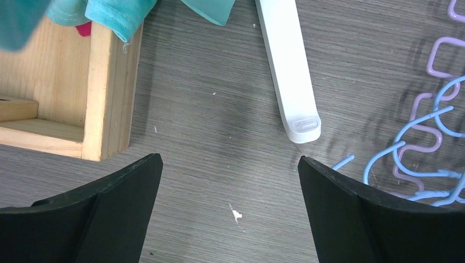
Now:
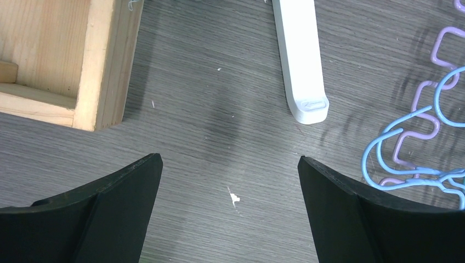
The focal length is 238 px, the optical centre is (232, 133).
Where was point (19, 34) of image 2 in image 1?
[38, 75]
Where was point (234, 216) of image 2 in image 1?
[238, 232]
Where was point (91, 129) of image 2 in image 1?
[98, 159]
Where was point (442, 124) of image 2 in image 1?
[445, 136]
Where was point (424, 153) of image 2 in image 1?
[431, 165]
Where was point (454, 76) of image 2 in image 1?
[454, 86]
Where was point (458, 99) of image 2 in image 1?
[463, 108]
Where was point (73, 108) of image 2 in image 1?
[81, 142]
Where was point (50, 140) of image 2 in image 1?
[67, 166]
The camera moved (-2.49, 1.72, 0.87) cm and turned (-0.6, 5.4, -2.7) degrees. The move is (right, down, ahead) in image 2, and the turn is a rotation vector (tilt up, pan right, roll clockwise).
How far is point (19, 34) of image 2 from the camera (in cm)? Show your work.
Same point in image 1: (38, 75)
Lens distortion: small
With the camera's turn undone = (38, 75) rotated by (0.6, -5.4, 2.7) degrees = (0, 57)
Shift in y = 57 − 34 = 23 px
Pixels from centre = 57 − 133 = -76 px
Depth = (focal length × move down − pixels from centre × move ahead) / shift = (238 × 1.72 − (-76) × 0.87) / 23 = (409.36 − (-66.12)) / 23 = 475.48 / 23 = 20.7 cm
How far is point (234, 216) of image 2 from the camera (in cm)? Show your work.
Same point in image 1: (238, 232)
Lens distortion: small
With the camera's turn undone = (238, 232) rotated by (0.6, -5.4, 2.7) degrees = (211, 229)
Shift in x = 211 − 234 = -23 px
Pixels from centre = 211 − 232 = -21 px
Depth = (focal length × move right − pixels from centre × move ahead) / shift = (238 × (-2.49) − (-21) × 0.87) / (-23) = (-592.62 − (-18.27)) / (-23) = -574.35 / (-23) = 25.0 cm
